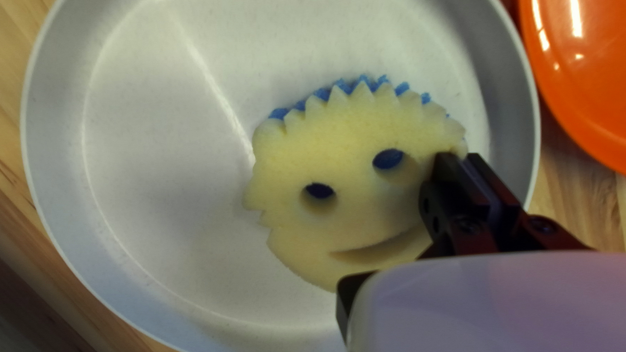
Q: what depth is the yellow smiley sponge at pixel [334, 194] at
Answer in millimeters. Roughly is fine.
A: 172
Q: Please tell me whether the point at [299, 292] or the orange plate at pixel [589, 65] is farther from the camera.
A: point at [299, 292]
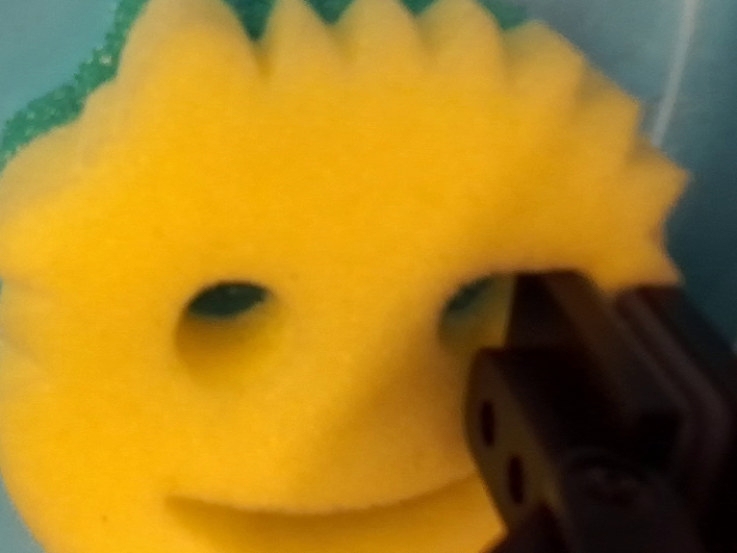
Q: what depth is the point at [473, 274] at
Answer in millimeters. Roughly is fine.
A: 151
Q: Please tell me whether the point at [512, 243] or the point at [148, 90] is farther from the camera.
A: point at [512, 243]
